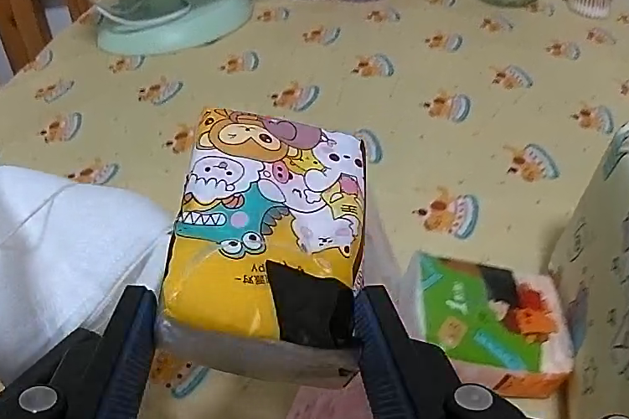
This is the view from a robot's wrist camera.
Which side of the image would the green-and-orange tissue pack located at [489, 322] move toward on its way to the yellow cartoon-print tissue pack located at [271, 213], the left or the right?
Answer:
left
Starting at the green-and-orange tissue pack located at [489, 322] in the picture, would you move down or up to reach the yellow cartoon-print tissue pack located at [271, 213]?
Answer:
up
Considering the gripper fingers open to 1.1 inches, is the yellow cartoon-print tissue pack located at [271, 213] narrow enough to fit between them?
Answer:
no
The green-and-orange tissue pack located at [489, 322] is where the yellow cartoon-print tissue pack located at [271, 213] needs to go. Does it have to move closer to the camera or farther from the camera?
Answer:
farther
